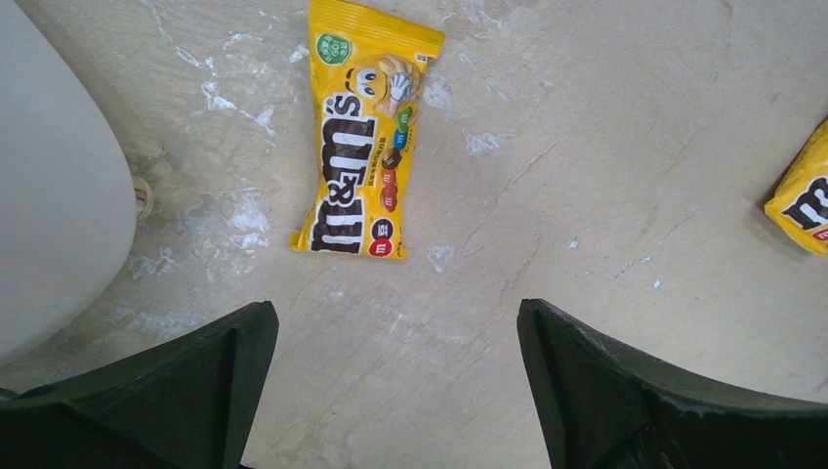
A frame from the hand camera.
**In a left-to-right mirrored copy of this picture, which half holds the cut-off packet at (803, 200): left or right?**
Left

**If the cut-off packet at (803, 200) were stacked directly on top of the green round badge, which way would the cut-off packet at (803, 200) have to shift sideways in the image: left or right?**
Left

